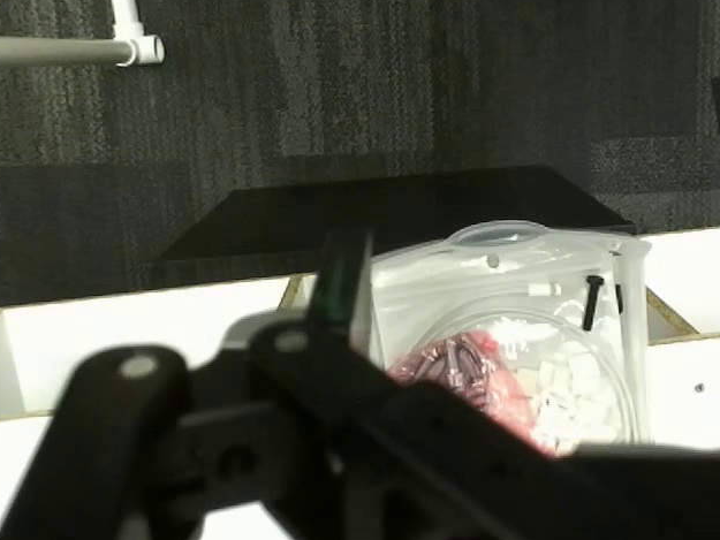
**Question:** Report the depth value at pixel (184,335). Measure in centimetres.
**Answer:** About 86.8cm.

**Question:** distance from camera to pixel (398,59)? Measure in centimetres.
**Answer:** About 127.1cm.

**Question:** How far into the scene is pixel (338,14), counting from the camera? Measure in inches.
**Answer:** About 49.5in.

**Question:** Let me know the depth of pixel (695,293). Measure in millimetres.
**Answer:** About 845mm.

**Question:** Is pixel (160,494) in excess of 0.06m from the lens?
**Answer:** Yes.

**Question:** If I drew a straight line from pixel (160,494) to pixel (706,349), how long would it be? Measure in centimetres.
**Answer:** About 51.9cm.

